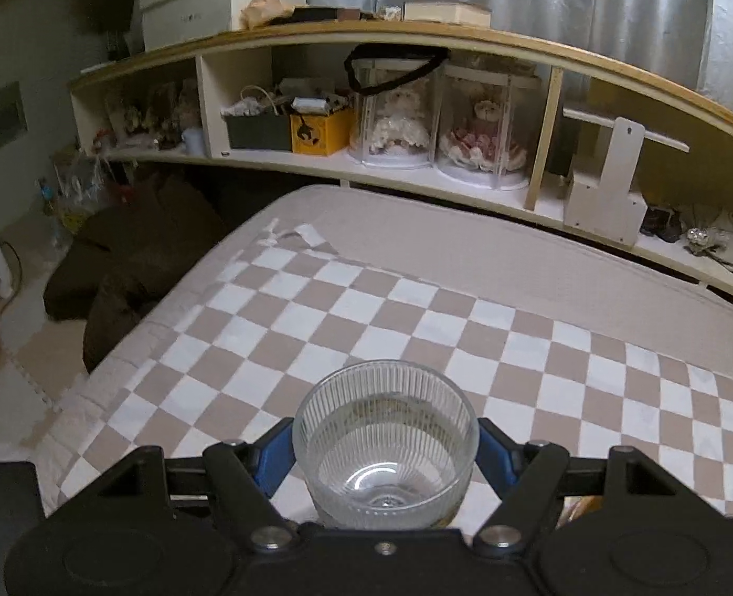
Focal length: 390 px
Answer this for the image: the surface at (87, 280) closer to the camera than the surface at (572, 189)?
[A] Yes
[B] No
[B]
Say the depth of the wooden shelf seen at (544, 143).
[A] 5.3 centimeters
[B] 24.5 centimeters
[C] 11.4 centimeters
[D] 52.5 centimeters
[D]
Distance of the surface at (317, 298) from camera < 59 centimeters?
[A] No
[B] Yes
[B]
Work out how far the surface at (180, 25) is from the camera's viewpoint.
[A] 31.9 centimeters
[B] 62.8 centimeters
[B]
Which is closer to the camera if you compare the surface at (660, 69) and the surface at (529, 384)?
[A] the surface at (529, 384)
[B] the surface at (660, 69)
[A]
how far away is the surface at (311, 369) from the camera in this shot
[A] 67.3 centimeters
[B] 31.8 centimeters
[B]
